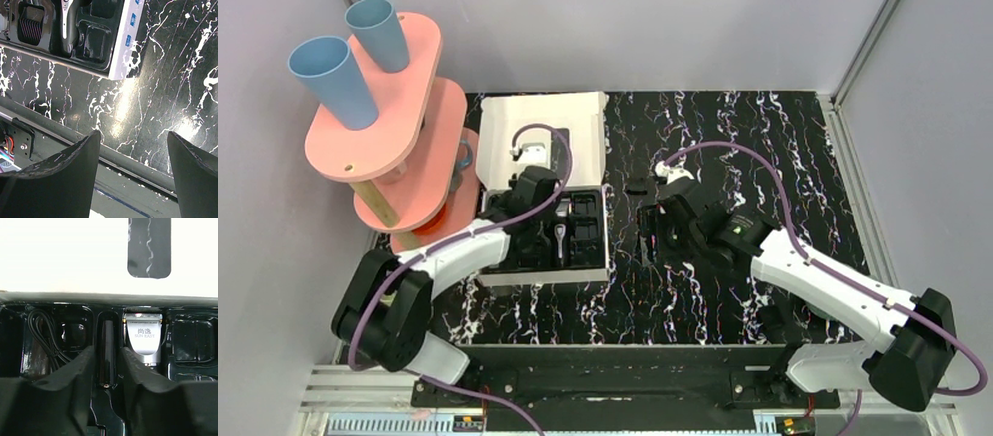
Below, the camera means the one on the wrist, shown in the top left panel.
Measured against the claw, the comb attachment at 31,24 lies left.
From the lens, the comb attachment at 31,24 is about 28.9cm away.
